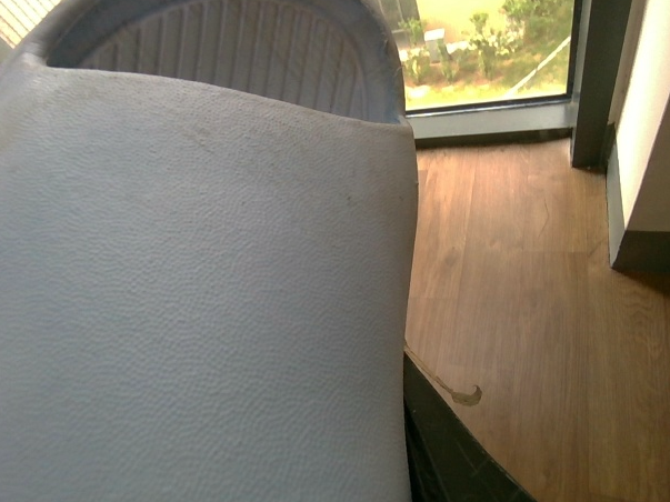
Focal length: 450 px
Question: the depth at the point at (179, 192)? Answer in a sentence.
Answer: Relative to the camera, the point at (179, 192) sits at a depth of 64mm.

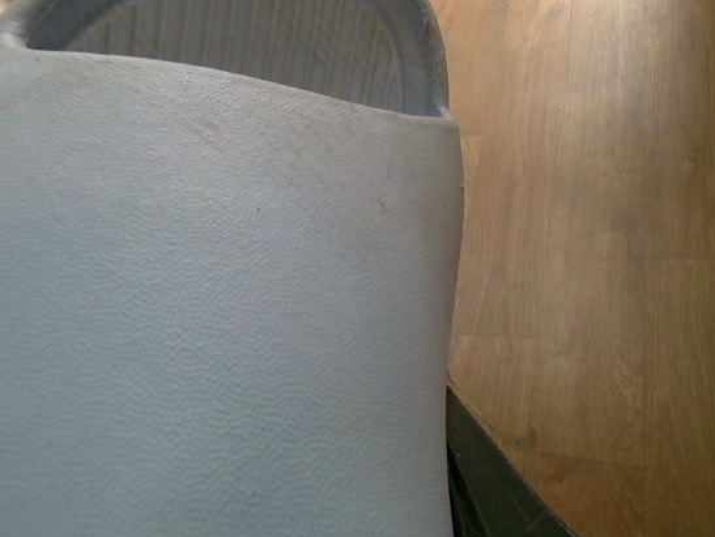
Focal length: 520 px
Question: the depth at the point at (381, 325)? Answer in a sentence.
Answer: Relative to the camera, the point at (381, 325) sits at a depth of 67mm.

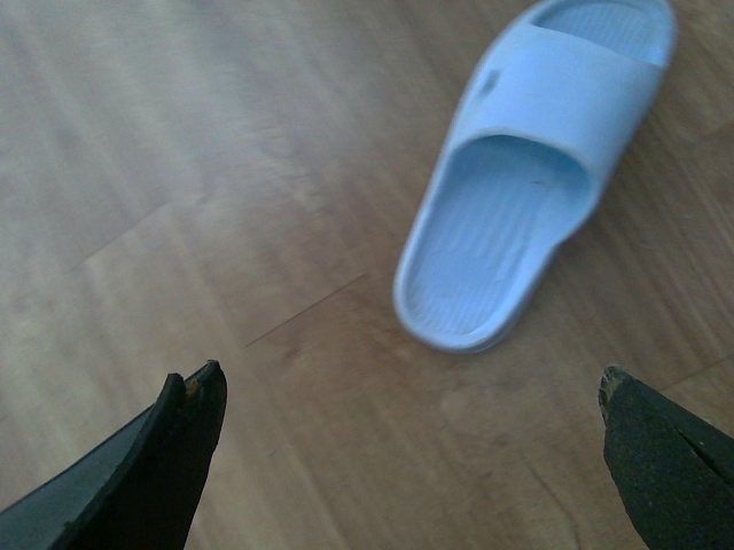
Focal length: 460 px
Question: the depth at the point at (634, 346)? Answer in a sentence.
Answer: Relative to the camera, the point at (634, 346) sits at a depth of 279mm.

